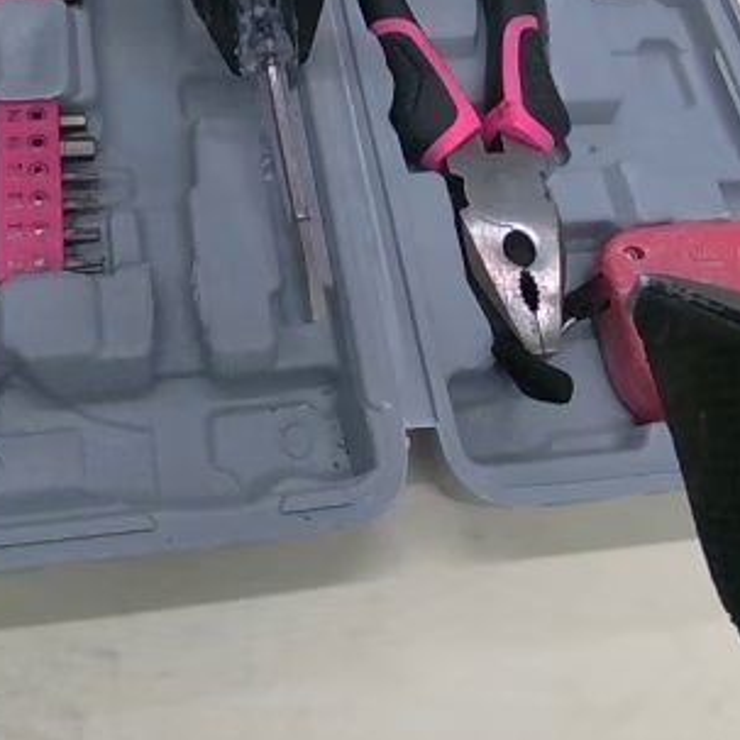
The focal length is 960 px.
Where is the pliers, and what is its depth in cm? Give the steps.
Pixel: (492, 150)
Opposite edges: (403, 148), (566, 105)
Size in the image = √((566 - 403)² + (148 - 105)²) = 169 px
True size ≈ 4.7 cm
Distance = focal length · true size / size in the image = 960 · 4.7 / 169 = 26.7 cm
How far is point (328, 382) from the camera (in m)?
0.22
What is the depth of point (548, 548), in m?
0.22
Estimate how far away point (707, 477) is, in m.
0.09
